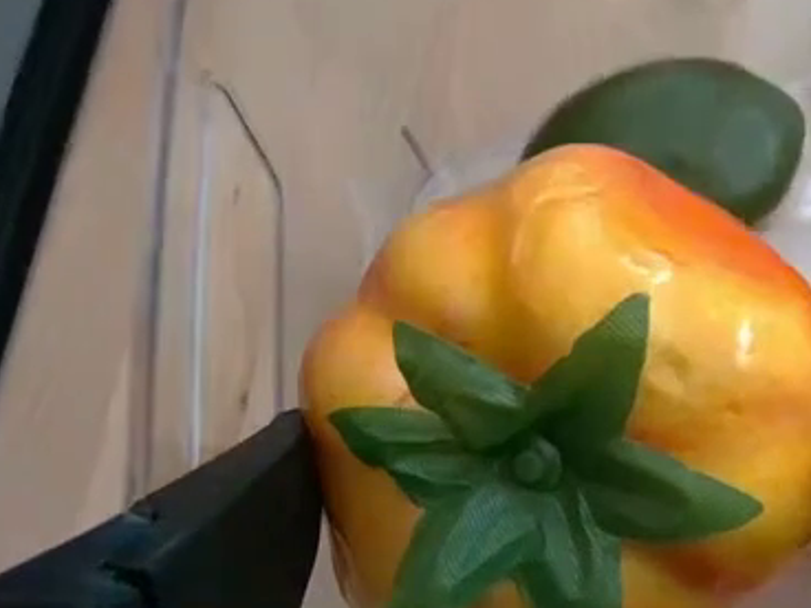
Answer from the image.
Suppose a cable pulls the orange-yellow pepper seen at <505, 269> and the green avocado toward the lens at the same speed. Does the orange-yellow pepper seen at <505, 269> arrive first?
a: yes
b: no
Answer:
a
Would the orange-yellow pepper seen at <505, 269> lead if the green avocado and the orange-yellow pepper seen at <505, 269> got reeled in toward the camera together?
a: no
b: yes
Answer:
b
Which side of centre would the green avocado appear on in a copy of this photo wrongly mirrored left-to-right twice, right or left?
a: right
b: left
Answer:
a
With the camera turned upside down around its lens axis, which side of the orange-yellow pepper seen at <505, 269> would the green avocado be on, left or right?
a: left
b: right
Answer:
a
